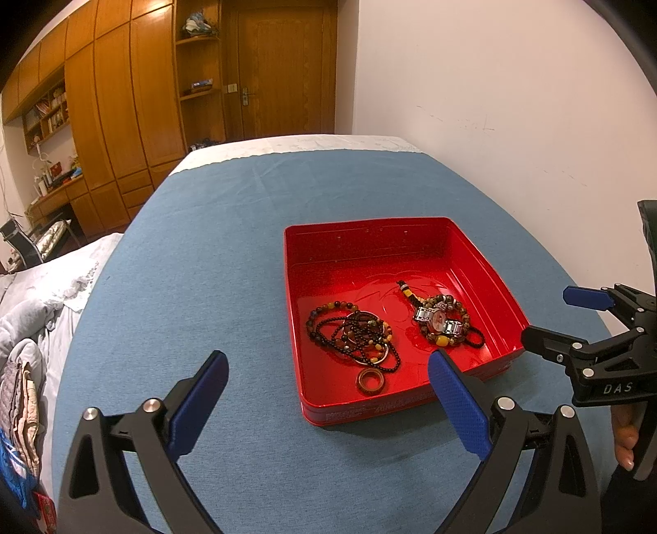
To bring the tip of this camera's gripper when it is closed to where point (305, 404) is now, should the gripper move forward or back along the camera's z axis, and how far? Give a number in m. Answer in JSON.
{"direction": "forward", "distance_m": 0.035}

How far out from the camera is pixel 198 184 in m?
0.58

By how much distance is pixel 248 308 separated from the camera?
298 millimetres

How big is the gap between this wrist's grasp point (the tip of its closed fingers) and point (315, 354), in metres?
0.14

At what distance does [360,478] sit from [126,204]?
2440mm

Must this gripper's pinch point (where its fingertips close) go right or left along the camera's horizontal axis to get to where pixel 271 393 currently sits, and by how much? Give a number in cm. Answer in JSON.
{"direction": "left", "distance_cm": 5.4}

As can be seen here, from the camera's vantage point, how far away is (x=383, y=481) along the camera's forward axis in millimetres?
162

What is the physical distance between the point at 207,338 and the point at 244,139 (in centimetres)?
243.6

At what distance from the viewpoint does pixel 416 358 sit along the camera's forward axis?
253 mm

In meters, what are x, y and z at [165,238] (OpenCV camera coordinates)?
(-0.310, -0.078, 0.408)

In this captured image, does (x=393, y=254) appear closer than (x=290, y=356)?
No

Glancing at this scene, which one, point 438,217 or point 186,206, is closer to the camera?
point 438,217

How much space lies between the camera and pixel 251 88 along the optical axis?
1757 mm

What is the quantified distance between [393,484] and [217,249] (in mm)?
394

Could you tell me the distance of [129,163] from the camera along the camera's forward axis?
4.598 ft

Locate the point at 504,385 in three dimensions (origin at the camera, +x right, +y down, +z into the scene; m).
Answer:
(0.205, 0.125, 0.218)

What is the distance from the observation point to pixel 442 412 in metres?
0.21

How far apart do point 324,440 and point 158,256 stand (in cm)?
39.0

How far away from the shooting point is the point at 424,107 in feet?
2.77

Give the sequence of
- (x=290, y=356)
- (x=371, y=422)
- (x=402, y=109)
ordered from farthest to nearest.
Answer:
(x=402, y=109), (x=290, y=356), (x=371, y=422)

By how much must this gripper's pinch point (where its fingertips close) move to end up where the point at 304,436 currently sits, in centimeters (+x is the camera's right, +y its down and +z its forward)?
(-2.0, 10.8, 6.4)

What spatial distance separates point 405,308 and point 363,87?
5.737 ft

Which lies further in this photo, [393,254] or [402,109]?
[402,109]

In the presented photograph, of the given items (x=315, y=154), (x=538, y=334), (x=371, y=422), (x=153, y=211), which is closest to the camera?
(x=538, y=334)

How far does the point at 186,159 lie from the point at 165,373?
2.889 feet

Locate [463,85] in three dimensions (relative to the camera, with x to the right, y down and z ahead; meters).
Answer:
(0.477, -0.674, 0.584)

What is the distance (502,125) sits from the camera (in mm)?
503
